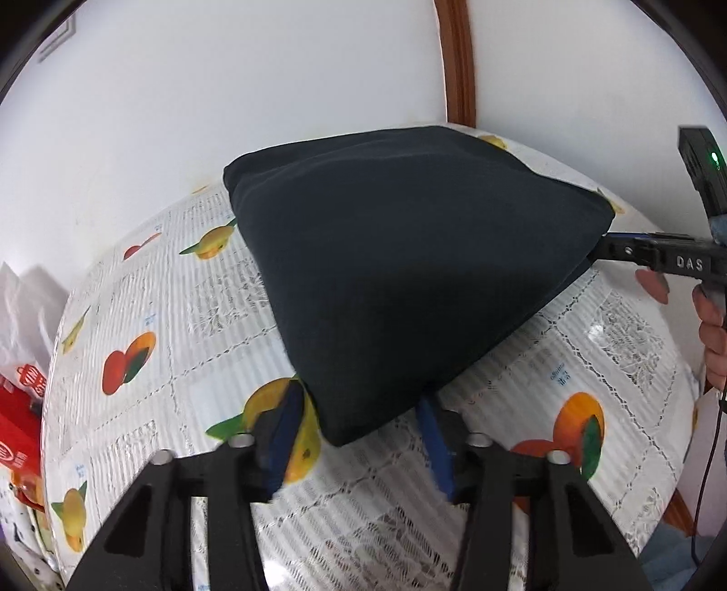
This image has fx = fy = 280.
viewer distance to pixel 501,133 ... 51 cm
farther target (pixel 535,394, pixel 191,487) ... pixel 535,394
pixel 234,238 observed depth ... 28 cm
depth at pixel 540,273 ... 13 cm
